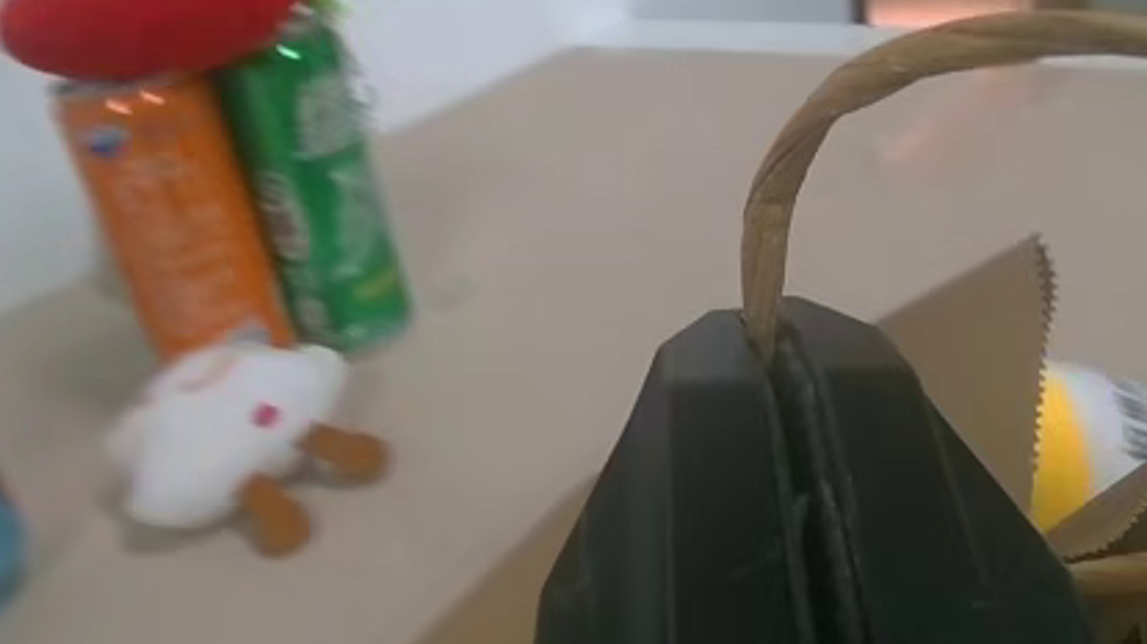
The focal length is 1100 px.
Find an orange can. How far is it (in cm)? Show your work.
Location: (150, 145)
Endpoints: (106, 236), (245, 190)
Apparent size = sqrt((245 - 106)^2 + (236 - 190)^2) = 146 px
True size: about 5.4 cm
Depth = focal length * true size / apparent size = 1100 * 5.4 / 146 = 40.7 cm
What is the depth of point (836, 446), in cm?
6.9
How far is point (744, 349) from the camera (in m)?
0.083
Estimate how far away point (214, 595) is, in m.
0.352
